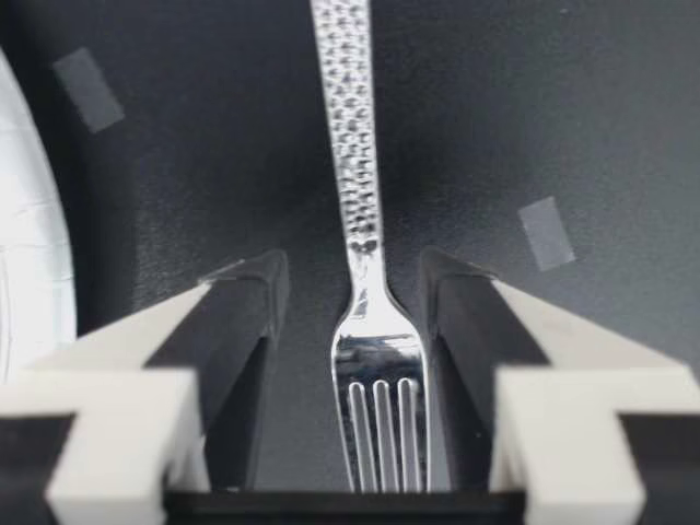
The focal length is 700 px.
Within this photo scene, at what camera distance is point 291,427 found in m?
0.201

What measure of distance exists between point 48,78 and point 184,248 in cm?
5.2

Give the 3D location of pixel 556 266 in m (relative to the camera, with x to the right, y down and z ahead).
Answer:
(0.055, -0.002, 0.183)

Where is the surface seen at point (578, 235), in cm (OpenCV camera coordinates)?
(6.0, -1.0, 18.0)

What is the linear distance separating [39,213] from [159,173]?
1.18 inches

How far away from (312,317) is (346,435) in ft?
0.123

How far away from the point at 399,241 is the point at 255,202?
0.126ft

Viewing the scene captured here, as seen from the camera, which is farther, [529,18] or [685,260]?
[685,260]

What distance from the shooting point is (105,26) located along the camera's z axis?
0.532 ft

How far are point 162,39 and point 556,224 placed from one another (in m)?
0.107

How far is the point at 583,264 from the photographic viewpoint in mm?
183

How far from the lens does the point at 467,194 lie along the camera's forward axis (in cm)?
17.6

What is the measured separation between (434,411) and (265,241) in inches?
2.62

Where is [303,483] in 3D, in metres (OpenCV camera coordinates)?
(-0.013, 0.063, 0.208)

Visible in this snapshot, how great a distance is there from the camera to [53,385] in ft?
0.220

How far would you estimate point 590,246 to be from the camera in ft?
0.593

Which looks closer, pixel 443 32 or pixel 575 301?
pixel 443 32

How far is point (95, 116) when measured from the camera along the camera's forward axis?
0.170m

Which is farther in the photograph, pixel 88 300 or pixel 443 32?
pixel 88 300

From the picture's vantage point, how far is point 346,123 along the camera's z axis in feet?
0.555

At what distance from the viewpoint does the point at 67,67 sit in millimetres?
166
